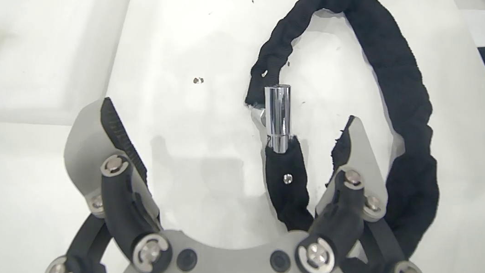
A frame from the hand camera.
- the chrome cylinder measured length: 5 cm
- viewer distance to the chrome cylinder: 15 cm
